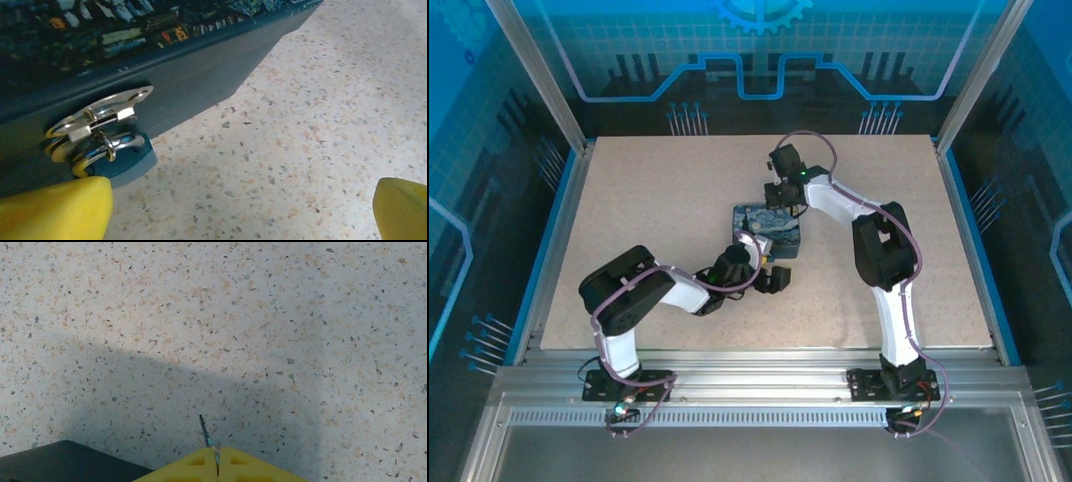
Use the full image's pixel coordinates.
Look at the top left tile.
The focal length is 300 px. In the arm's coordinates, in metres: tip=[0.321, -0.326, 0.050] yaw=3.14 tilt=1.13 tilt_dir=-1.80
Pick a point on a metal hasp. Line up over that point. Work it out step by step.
Metal hasp: at (99, 111)
Going straight down, the gripper lands at: (201, 214)
Offset right in the image ~ -0.045 m
Offset up in the image ~ 0.006 m
Image right, in the arm's axes = (cos(yaw), sin(yaw)) = (cos(3.14), sin(3.14)) = (-1.000, 0.002)
Image up, in the arm's axes = (-sin(yaw), cos(yaw)) = (-0.002, -1.000)
Move = offset right * image right + offset up * image up = -0.045 * (-1.000, 0.002) + 0.006 * (-0.002, -1.000) = (0.045, -0.006) m
Target = tip + move = (0.321, -0.326) + (0.045, -0.006) = (0.366, -0.332) m
Distance to move = sqrt(0.045**2 + (-0.006)**2) = 0.045 m
Lined up before the move (within 0.02 m)? 0.045 >= 0.02, so no
